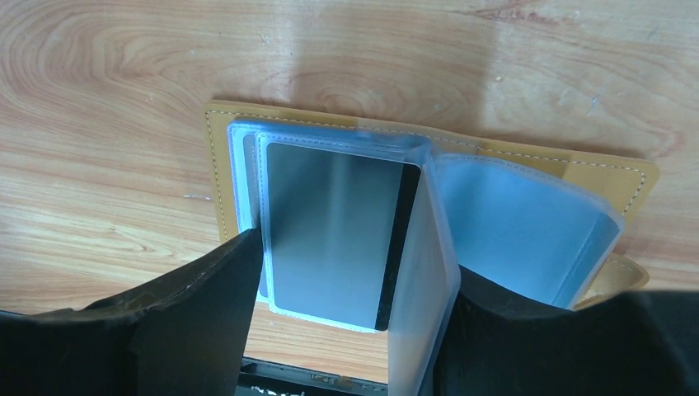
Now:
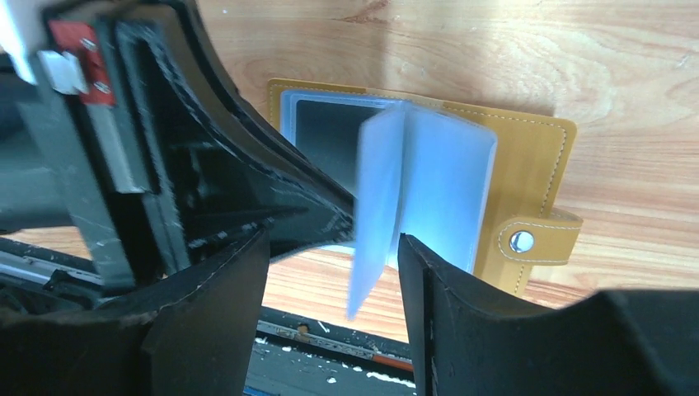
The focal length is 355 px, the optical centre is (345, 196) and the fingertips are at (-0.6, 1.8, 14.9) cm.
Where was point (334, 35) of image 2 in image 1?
[452, 38]
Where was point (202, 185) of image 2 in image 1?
out of view
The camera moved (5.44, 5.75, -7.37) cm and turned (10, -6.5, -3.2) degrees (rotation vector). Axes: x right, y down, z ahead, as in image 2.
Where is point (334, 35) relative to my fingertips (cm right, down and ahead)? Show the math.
In image 1: (452, 38)
Lens distortion: small
Without the rotation = (452, 38) rotated by (-10, 6.5, 3.2) degrees = (497, 110)
Shift in x = 497 − 334 = 163 px
Pixels from centre = 497 − 345 = 152 px
Depth = (focal length × move right − pixels from centre × move ahead) ÷ shift = (355 × 5.44 − 152 × (-7.37)) ÷ 163 = (1931.2 − (-1120.24)) ÷ 163 = 3051.44 ÷ 163 = 18.7 cm
Right of the camera = (x − centre x) × depth ÷ focal length = (334 − 345) × 18.7 ÷ 355 = -0.6 cm
Down from the camera = (y − centre y) × depth ÷ focal length = (35 − 196) × 18.7 ÷ 355 = -8.5 cm
From the fingertips = (right, down, depth) − fingertips = (-0.6, -8.5, 18.7) − (-0.6, 1.8, 14.9) = (0.0, -10.3, 3.8) cm
If I closed now, would that point be between the fingertips? no
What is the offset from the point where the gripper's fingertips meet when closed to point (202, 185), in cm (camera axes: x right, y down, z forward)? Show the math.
In image 1: out of view, so can't triangulate
Estimated depth ≈ 12.9 cm
Right of the camera = (x − centre x) × depth ÷ focal length = (202 − 345) × 12.9 ÷ 355 = -5.2 cm
Down from the camera = (y − centre y) × depth ÷ focal length = (185 − 196) × 12.9 ÷ 355 = -0.4 cm
From the fingertips = (right, down, depth) − fingertips = (-5.2, -0.4, 12.9) − (-0.6, 1.8, 14.9) = (-4.6, -2.2, -2.0) cm
If I closed now, would that point be between the fingertips? no
